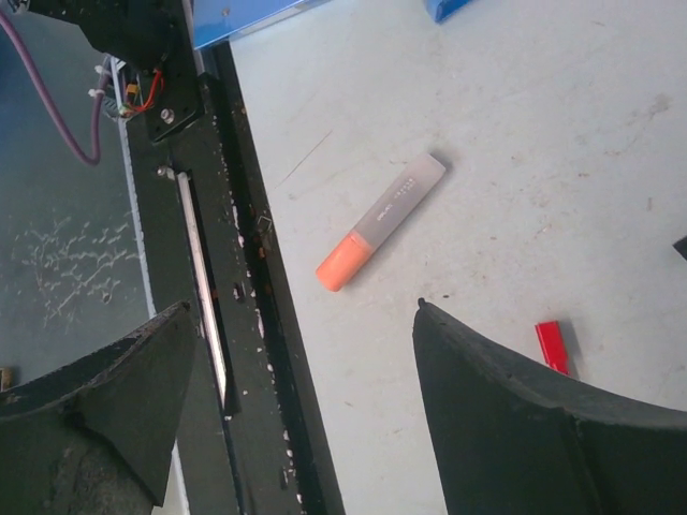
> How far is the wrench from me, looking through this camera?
This photo doesn't show any wrench.
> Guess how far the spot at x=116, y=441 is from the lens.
It's roughly 83 millimeters from the lens.
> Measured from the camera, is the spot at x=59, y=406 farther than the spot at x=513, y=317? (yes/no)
No.
